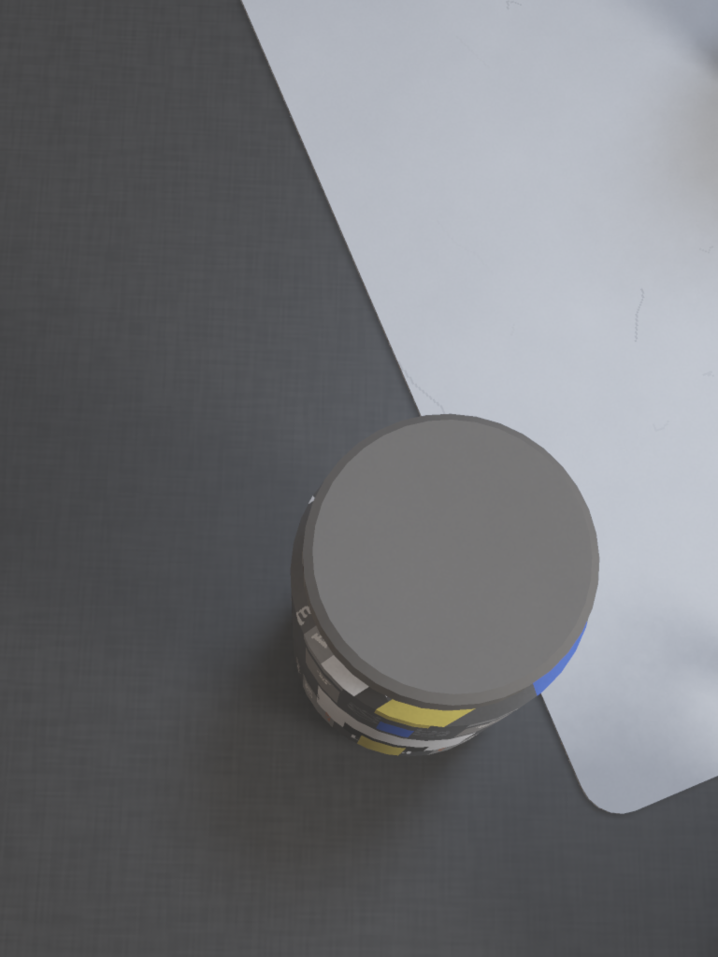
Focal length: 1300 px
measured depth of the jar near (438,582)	26 cm.
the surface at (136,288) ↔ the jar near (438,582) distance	19 cm.
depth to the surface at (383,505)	27 cm.
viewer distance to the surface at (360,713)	30 cm.
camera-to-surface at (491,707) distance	27 cm.
